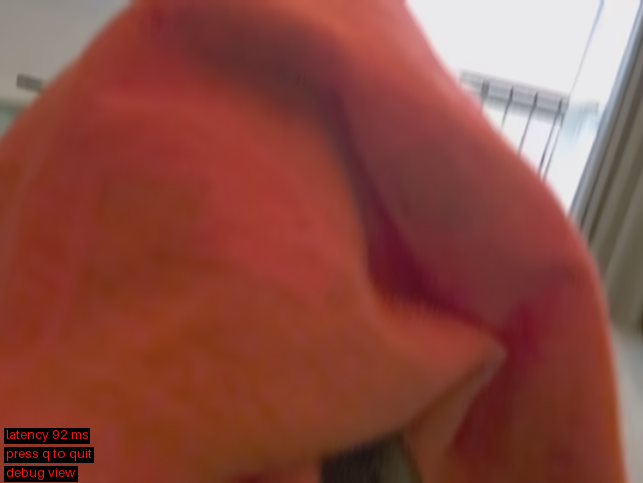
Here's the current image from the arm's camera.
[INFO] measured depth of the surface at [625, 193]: 3.35 metres
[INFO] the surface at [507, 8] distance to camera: 3.55 metres
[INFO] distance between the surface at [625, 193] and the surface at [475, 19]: 1.06 metres
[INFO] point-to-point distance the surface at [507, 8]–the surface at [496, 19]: 0.07 metres
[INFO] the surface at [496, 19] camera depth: 3.57 metres
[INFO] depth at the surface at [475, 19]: 3.59 metres
